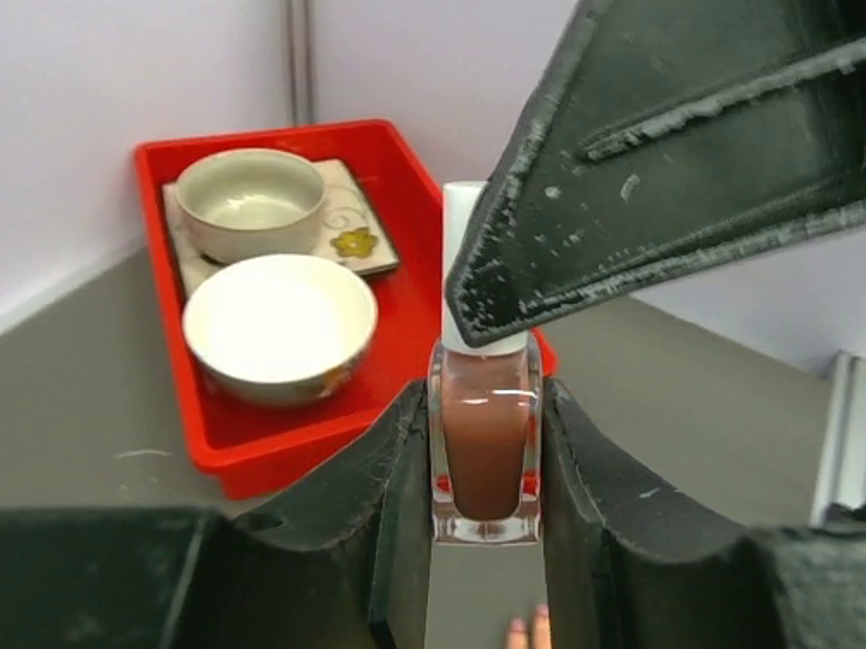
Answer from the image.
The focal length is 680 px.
The red tray near (257, 449) stays where it is. Does the bottle near (483, 389) need to be moved left or right to reach it?
Options: right | left
left
In screen terms, is the red tray near (257, 449) up or down from the white bowl near (276, 325)?
Options: up | down
down
Tell me whether the bottle near (483, 389) has to head closer to the camera or farther from the camera to reach the red tray near (257, 449).
Options: farther | closer
farther
The bottle near (483, 389) stays where it is. Does the white bowl near (276, 325) need to be moved left or right to reach it?
Options: right | left
right
If the robot picked up the white bowl near (276, 325) and carried it to the bottle near (483, 389), would that object end up farther from the camera or closer to it than where it started?
Options: closer | farther
closer
Is the white bowl near (276, 325) narrow enough to fit in the gripper, which opens to 28 centimeters?
Options: No | Yes
Yes
